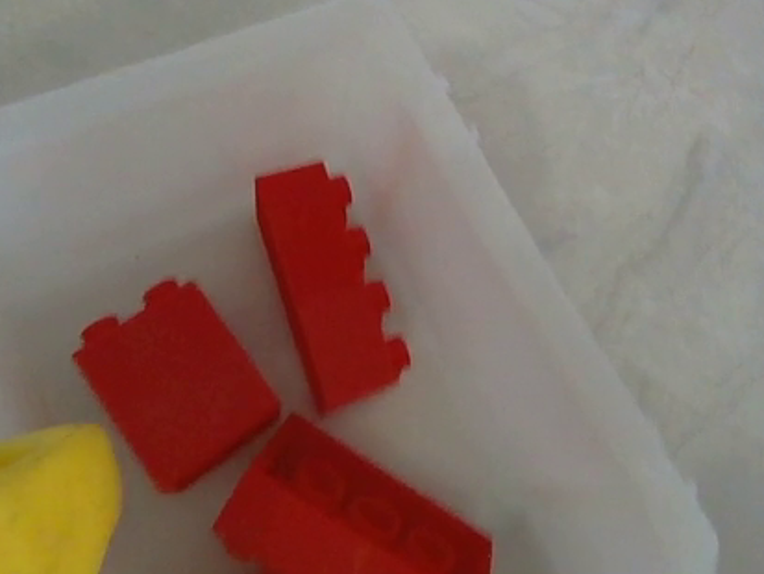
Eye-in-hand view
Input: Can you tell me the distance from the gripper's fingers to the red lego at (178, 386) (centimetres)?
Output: 10.4
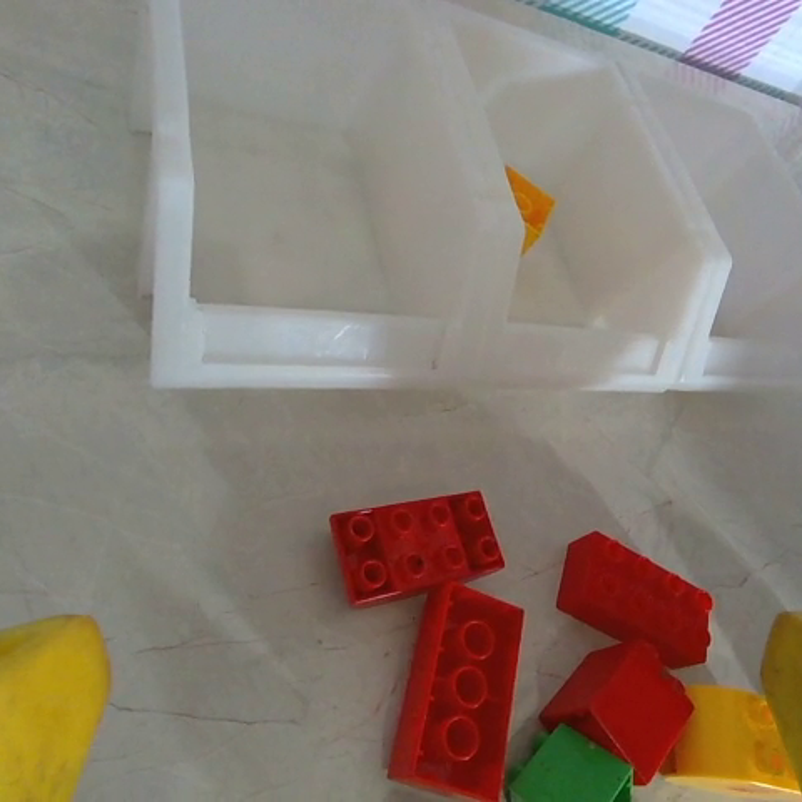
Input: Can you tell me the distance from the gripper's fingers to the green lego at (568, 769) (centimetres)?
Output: 16.2
